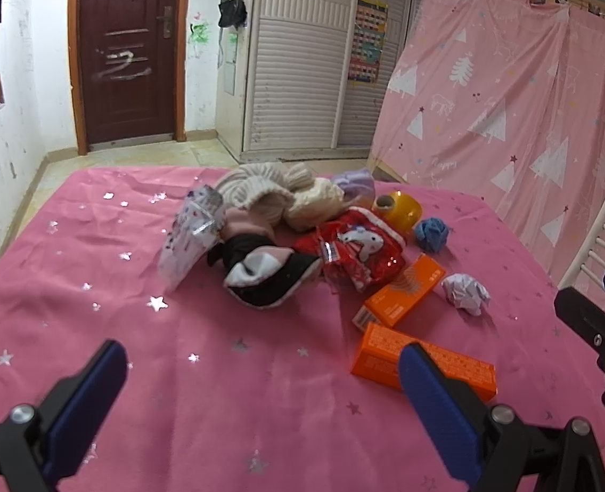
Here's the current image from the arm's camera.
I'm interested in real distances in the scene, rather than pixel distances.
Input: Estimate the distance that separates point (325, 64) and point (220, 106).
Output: Roughly 89 centimetres
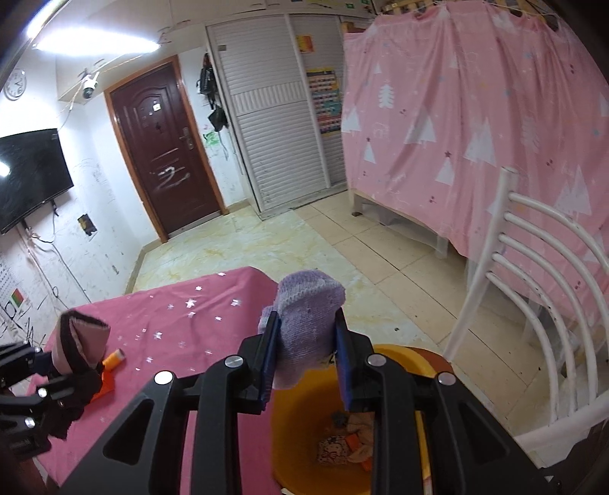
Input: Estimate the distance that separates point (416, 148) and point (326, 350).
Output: Roughly 134 centimetres
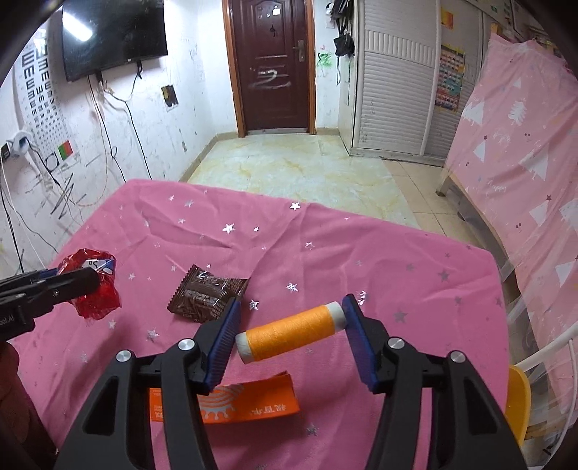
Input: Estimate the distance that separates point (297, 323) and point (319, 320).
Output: Roughly 1 centimetre
